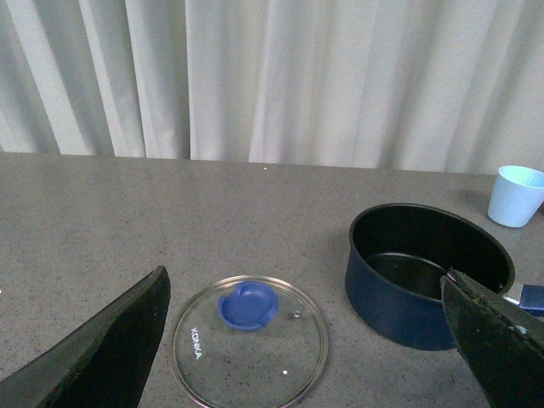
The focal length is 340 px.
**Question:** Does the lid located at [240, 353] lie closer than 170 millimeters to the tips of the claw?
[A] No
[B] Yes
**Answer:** [A] No

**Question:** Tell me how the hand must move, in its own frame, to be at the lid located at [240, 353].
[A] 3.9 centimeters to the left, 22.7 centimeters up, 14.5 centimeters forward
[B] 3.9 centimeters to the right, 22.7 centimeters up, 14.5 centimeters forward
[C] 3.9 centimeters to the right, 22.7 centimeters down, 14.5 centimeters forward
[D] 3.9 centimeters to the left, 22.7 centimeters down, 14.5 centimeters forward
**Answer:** [D] 3.9 centimeters to the left, 22.7 centimeters down, 14.5 centimeters forward

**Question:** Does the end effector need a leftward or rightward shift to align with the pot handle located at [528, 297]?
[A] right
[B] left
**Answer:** [A] right

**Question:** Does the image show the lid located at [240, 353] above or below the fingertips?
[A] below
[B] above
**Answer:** [A] below

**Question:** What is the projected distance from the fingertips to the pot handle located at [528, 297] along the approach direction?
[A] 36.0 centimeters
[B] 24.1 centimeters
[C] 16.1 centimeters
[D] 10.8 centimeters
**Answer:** [C] 16.1 centimeters

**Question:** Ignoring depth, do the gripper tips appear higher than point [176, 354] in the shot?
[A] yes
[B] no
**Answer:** [A] yes

